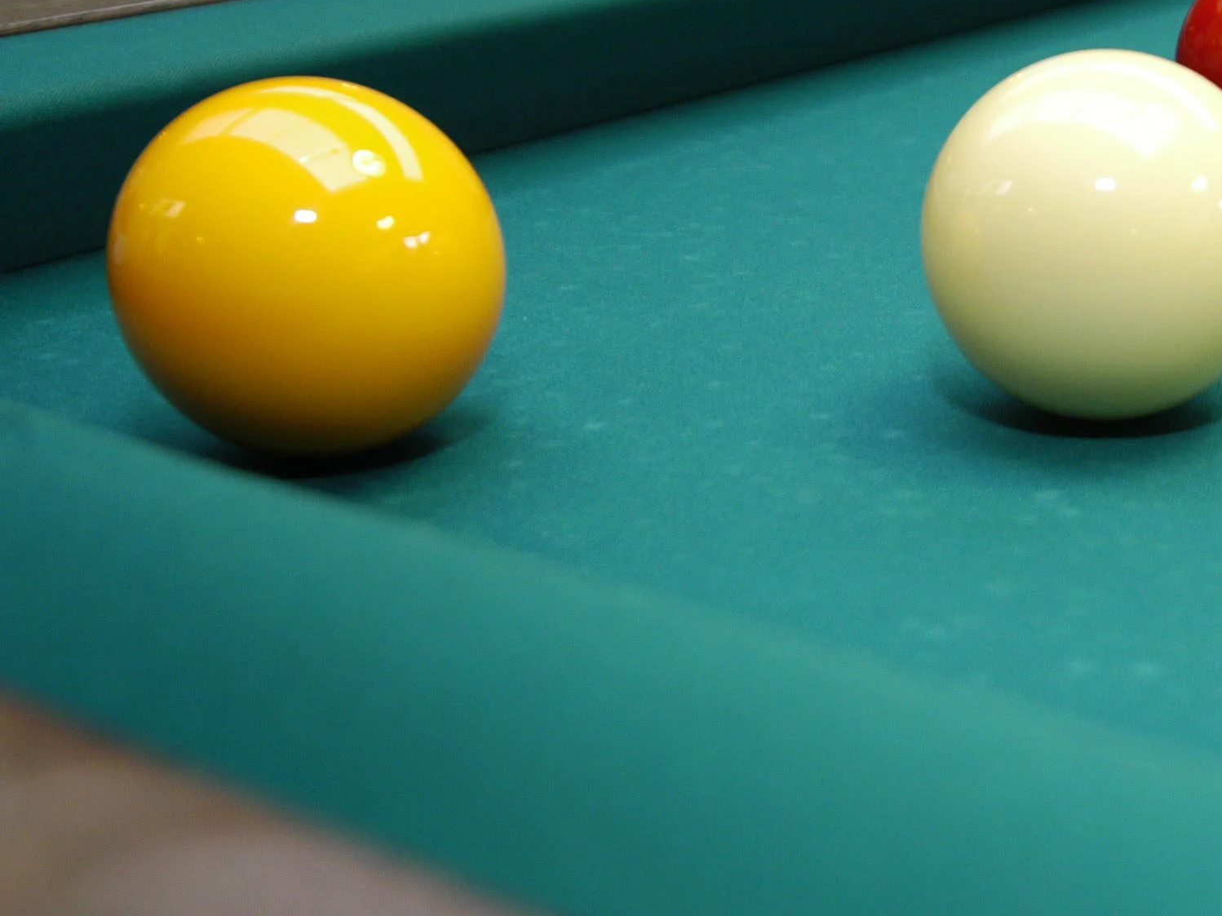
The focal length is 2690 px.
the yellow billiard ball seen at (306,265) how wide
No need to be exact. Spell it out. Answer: sixty-two millimetres
